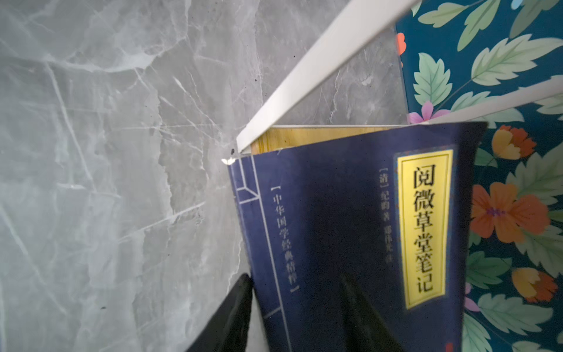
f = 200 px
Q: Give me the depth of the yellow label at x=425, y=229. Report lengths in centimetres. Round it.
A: 12 cm
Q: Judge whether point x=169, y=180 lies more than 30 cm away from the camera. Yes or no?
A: no
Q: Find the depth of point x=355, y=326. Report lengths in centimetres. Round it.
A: 7 cm
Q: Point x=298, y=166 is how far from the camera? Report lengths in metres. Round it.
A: 0.10 m
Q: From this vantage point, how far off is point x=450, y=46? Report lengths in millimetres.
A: 273 mm
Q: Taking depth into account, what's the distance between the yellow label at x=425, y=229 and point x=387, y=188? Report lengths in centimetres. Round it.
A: 4 cm
